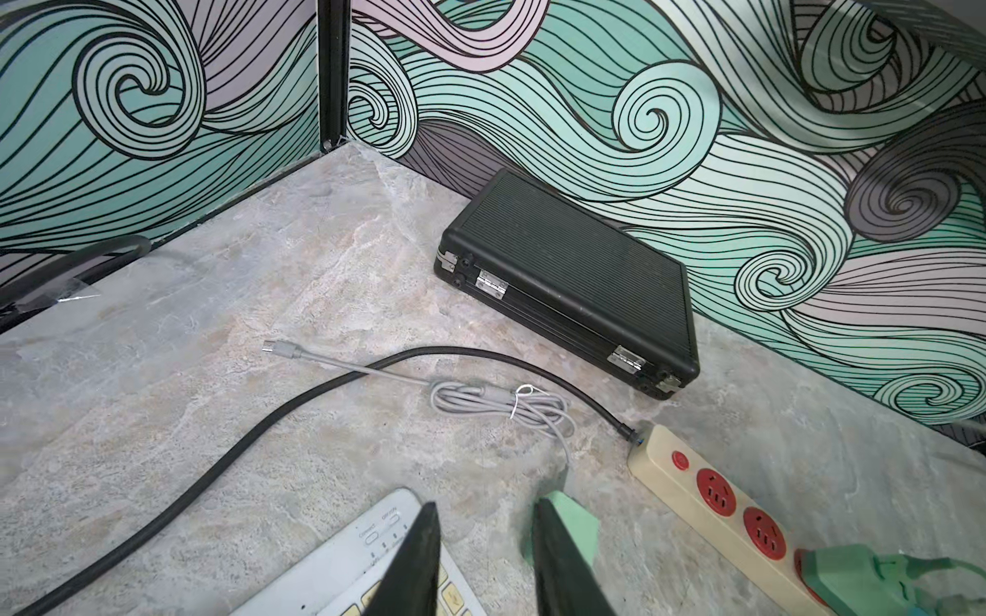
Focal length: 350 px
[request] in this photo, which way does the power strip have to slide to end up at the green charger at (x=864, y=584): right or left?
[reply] right
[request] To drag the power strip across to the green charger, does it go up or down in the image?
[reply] down
